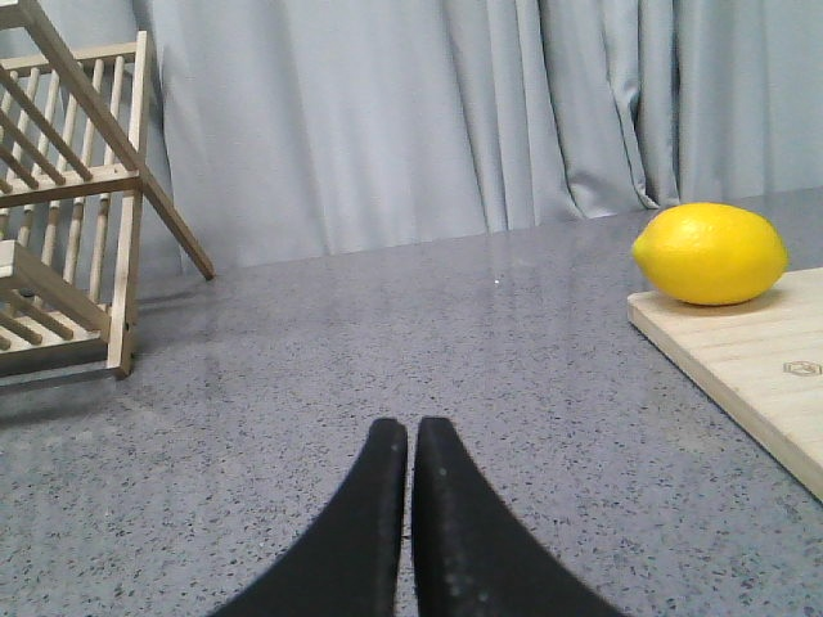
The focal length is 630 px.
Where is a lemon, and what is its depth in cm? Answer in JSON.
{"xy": [710, 253], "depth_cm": 37.4}
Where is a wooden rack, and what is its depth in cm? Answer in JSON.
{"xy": [71, 219], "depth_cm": 59.9}
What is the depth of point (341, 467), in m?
0.32
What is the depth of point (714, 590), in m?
0.22
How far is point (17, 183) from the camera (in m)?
0.54
